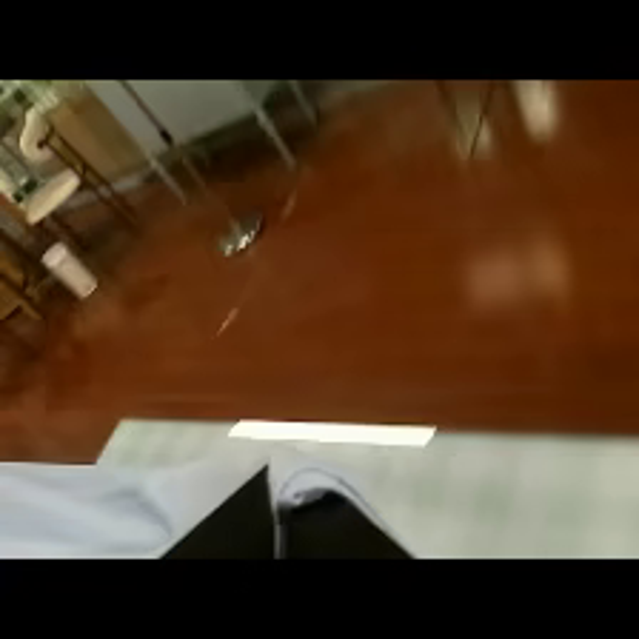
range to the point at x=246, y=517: 150 millimeters
